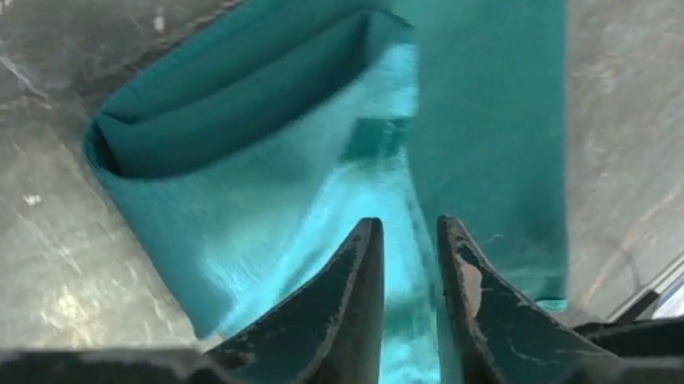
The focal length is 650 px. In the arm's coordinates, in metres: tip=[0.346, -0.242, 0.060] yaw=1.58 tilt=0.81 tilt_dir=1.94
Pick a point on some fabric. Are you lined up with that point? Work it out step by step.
Fabric: pixel (359, 102)
Spot straight below the gripper: (278, 138)
Error right in the image ≈ 0.009 m
Error up in the image ≈ 0.019 m
Image right, in the arm's axes = (cos(yaw), sin(yaw)) = (cos(1.58), sin(1.58)) = (-0.009, 1.000)
Image up, in the arm's axes = (-sin(yaw), cos(yaw)) = (-1.000, -0.009)
Move = error right * image right + error up * image up = 0.009 * (-0.009, 1.000) + 0.019 * (-1.000, -0.009) = (-0.019, 0.009) m
Target = tip + move = (0.346, -0.242) + (-0.019, 0.009) = (0.327, -0.233) m
Distance to move = sqrt((-0.019)^2 + 0.009^2) = 0.021 m
Lined up (within 0.02 m)? 0.021 >= 0.02, so no
